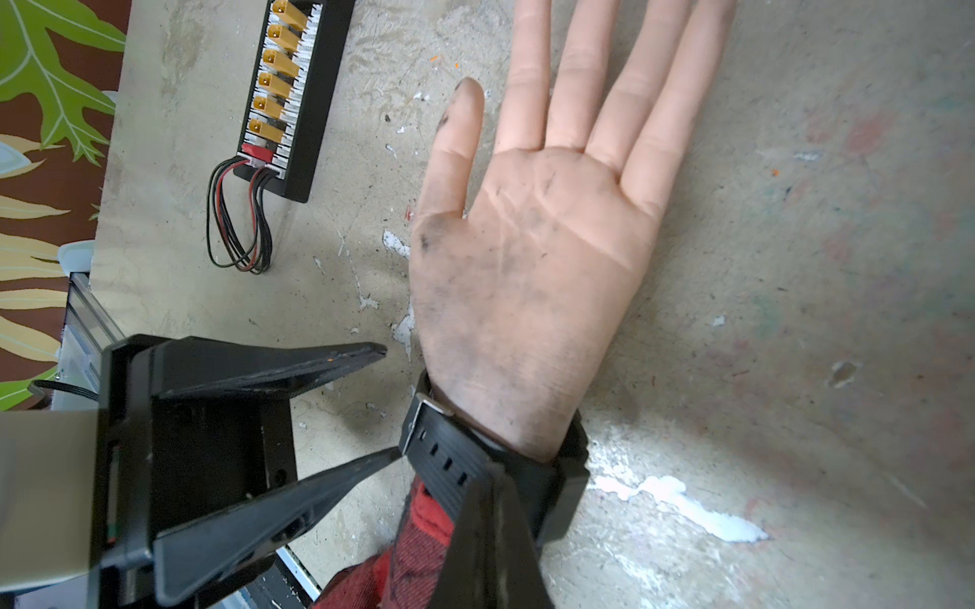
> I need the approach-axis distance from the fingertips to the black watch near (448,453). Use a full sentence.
The forward distance from the fingertips along the approach axis to the black watch near (448,453) is 2 centimetres.
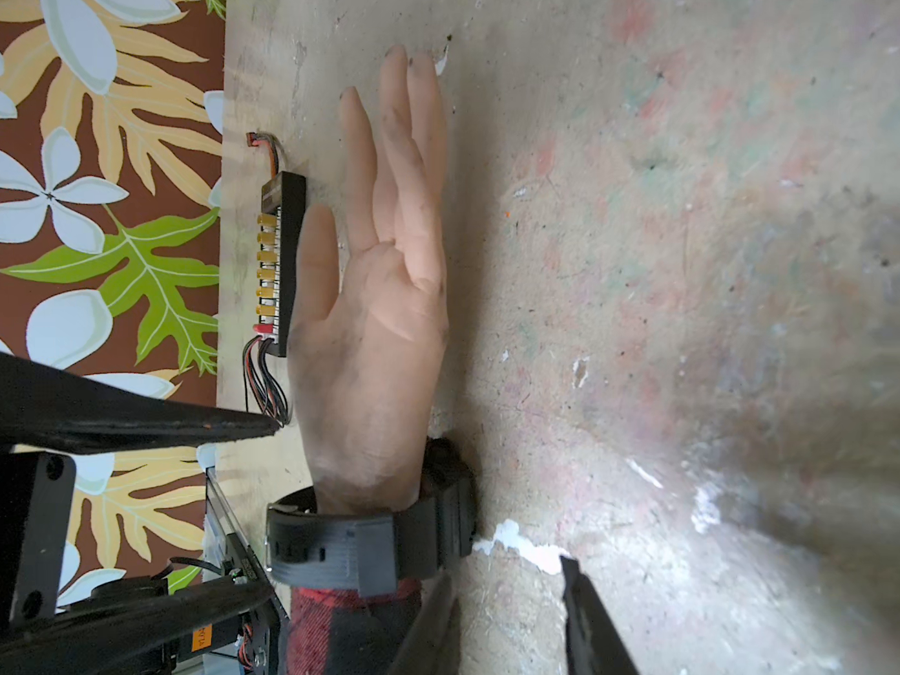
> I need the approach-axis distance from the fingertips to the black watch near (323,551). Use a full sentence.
The forward distance from the fingertips along the approach axis to the black watch near (323,551) is 4 centimetres.
